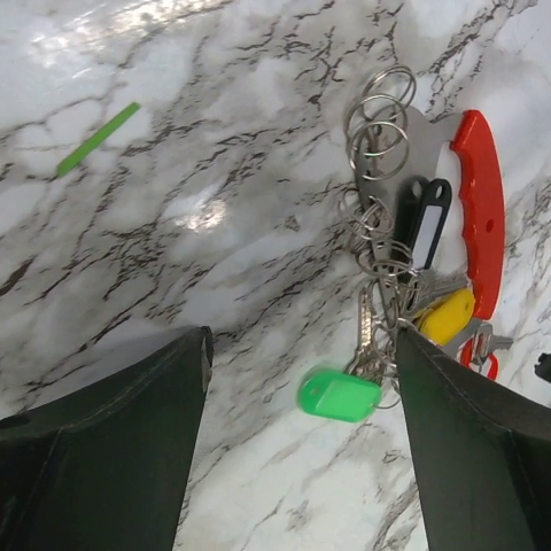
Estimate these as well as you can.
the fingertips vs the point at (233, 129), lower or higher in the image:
lower
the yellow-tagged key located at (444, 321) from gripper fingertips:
10.2 cm
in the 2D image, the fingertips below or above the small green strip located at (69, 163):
below
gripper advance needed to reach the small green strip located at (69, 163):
1.5 cm
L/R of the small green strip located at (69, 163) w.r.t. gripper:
left
